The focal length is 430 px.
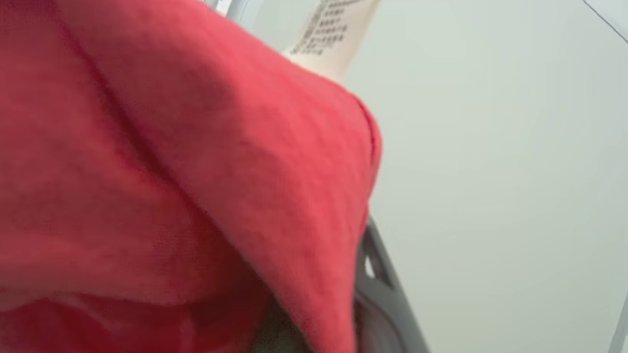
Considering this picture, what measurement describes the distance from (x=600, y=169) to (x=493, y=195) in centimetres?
32.7

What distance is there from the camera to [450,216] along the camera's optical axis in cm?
71.5

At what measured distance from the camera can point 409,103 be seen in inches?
25.66

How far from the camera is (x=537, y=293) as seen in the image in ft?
2.737

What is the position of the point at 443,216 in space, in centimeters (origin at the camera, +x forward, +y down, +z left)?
(70.8, 6.8, -21.8)

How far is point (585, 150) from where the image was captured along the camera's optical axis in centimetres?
85.1

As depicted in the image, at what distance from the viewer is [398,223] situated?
670 millimetres

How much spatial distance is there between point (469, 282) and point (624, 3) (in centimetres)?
66.1

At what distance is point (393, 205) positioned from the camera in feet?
2.171

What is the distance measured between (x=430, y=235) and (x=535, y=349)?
41.3 cm

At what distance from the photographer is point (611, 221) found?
36.19 inches

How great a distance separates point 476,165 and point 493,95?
0.125 m

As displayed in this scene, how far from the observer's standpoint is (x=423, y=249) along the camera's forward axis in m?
0.698

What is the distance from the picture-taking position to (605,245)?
915 millimetres

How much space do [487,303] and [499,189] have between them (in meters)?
0.220

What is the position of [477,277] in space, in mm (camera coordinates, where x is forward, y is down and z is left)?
(757, 186, -299)

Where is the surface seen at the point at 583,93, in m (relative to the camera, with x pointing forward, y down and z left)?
(0.823, -0.168, -0.538)
